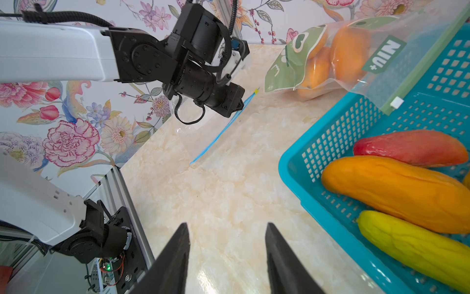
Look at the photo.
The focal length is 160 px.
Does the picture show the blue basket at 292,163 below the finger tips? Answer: No
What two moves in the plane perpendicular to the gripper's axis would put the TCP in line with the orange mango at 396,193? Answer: 8.1 inches to the right and 2.3 inches down
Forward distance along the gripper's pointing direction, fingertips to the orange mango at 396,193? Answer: 3.7 inches
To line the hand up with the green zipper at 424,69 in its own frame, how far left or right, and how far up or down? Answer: 9.8 inches to the right and 2.8 inches up
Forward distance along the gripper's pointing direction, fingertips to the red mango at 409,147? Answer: 5.7 inches
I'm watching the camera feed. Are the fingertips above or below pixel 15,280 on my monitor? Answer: Above
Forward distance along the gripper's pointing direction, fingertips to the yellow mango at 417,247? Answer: 2.2 inches
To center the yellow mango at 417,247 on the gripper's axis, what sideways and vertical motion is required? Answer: 8.3 inches to the right and 3.7 inches down
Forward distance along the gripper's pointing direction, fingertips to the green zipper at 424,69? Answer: 6.5 inches
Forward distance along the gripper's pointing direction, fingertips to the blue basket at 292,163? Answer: 5.8 inches
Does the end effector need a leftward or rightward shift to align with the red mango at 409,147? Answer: Right
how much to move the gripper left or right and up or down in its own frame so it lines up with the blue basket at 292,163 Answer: 3.7 inches to the right and 2.0 inches down
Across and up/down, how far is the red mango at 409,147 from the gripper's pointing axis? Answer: 10.0 inches to the right and 1.0 inches down
